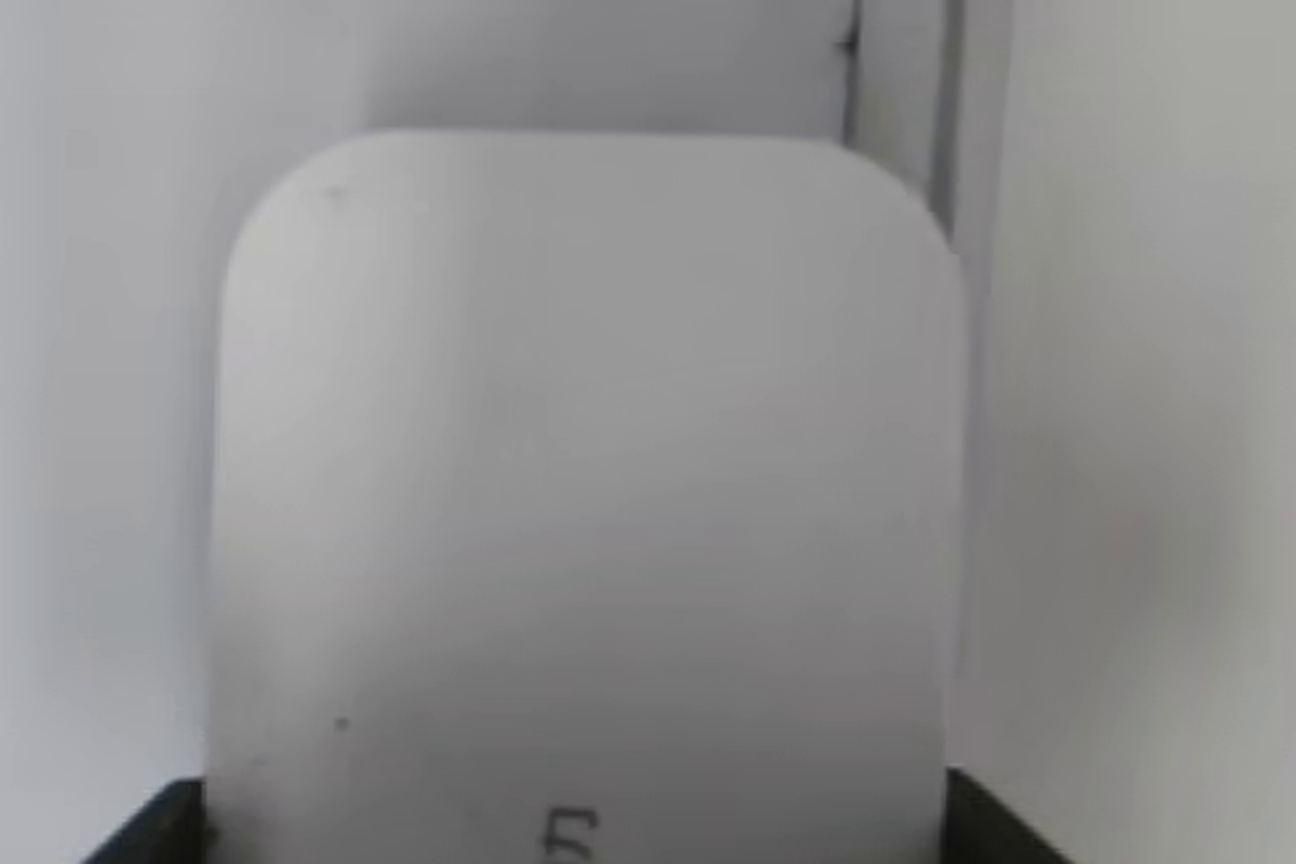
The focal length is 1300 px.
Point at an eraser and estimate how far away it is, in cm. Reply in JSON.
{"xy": [584, 661], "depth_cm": 10.2}
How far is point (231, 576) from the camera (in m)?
0.104
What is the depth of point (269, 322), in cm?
10.3
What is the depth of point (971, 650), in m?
0.168
